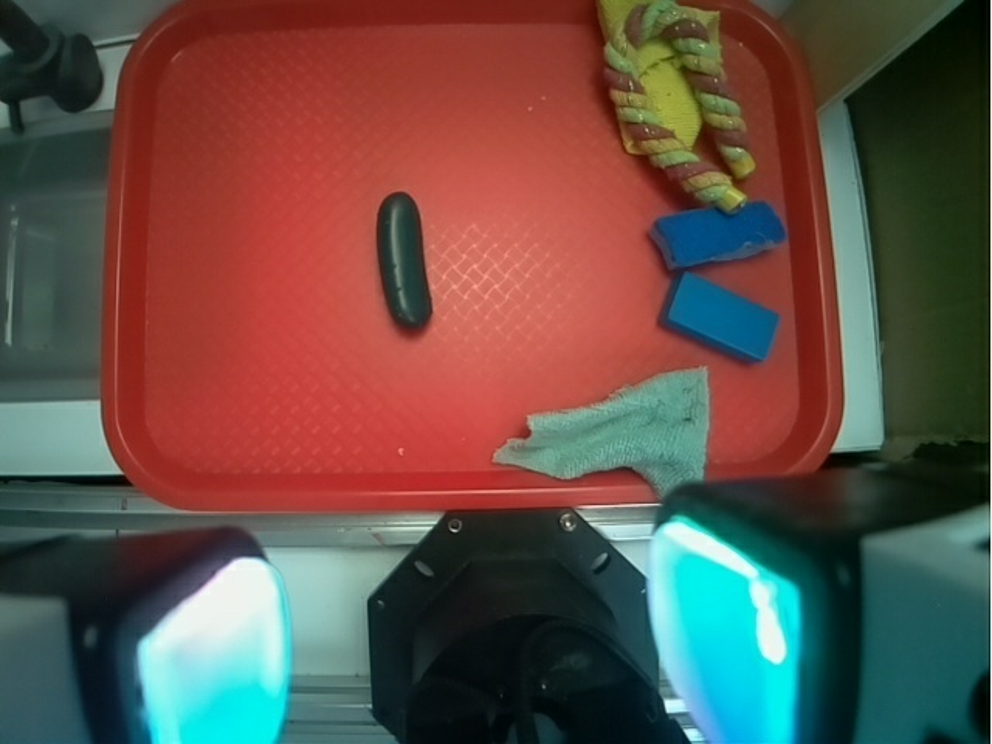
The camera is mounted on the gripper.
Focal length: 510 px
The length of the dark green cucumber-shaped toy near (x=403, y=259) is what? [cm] 7.1 cm.
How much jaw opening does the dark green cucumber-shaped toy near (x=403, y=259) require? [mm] 23 mm.
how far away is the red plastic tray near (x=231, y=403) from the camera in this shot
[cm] 27.9 cm.
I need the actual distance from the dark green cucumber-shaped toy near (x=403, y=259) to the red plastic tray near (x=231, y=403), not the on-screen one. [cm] 12.4 cm.
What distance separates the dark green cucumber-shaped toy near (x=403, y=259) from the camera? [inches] 10.4 in.
